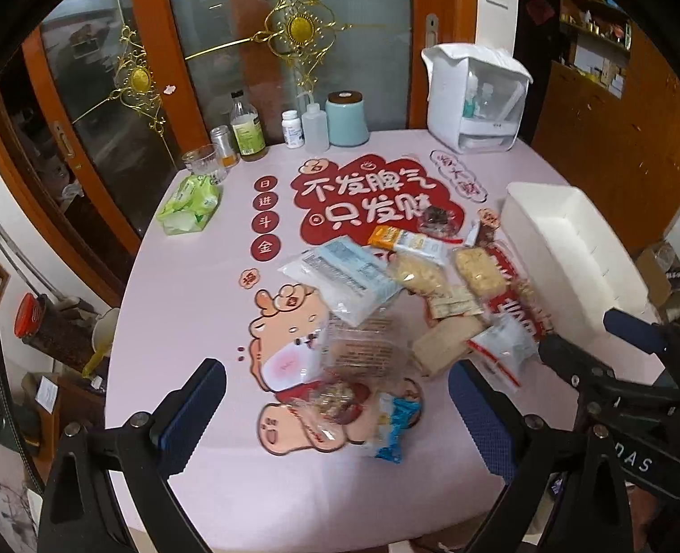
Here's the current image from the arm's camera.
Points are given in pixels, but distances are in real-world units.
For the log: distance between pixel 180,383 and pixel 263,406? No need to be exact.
14 centimetres
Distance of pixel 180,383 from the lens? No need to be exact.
33 centimetres
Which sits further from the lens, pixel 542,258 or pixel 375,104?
Pixel 375,104
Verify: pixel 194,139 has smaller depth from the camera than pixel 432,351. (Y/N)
N
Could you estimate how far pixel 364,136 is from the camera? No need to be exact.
67 centimetres
